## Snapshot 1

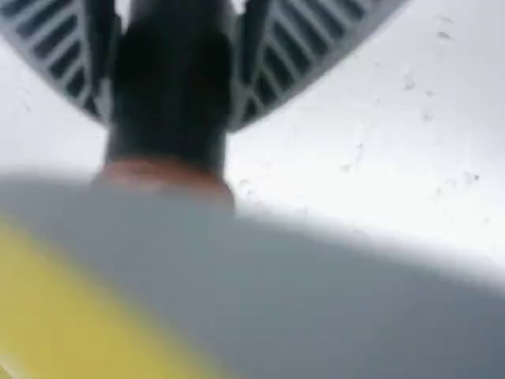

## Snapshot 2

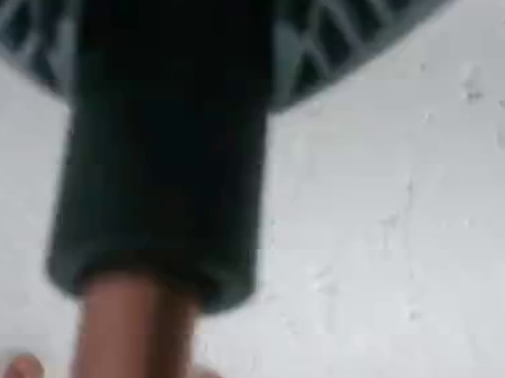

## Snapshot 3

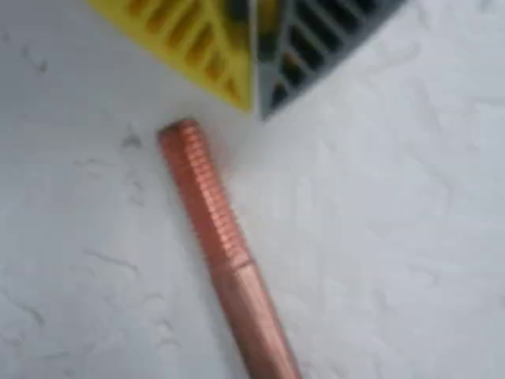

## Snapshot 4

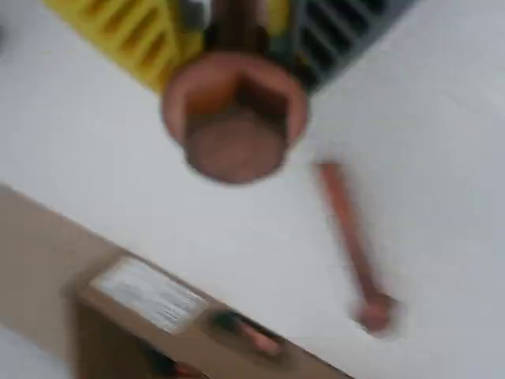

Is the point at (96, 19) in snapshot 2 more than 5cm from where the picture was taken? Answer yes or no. yes
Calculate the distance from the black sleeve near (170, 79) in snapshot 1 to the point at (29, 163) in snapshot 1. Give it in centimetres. ~23.0cm
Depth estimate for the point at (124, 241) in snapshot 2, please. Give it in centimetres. ~8.7cm
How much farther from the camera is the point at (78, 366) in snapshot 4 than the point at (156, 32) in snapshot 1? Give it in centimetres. 9.6cm
